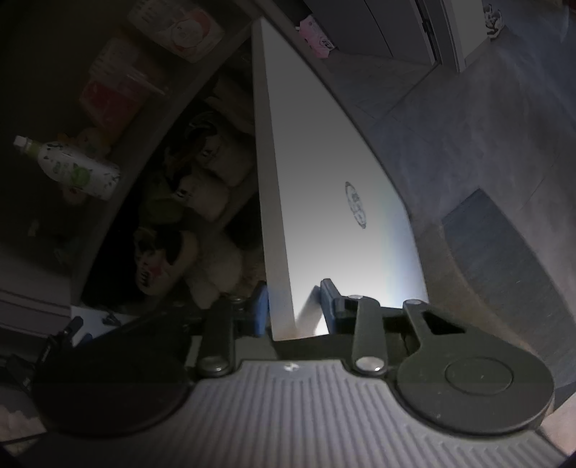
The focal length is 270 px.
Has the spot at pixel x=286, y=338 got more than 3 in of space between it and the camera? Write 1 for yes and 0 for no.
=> 1
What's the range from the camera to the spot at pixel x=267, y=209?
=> ~5.7 in
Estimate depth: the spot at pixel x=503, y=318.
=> ~26.1 in
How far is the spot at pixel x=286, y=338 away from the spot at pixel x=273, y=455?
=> ~3.2 in
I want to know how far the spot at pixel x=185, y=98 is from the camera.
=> ~13.6 in
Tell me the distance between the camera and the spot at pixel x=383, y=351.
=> ~2.4 in
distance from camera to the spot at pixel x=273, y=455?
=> ~1.3 in
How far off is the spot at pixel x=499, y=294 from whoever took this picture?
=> ~27.4 in
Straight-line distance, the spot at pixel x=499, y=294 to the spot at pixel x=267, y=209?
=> ~36.7 in
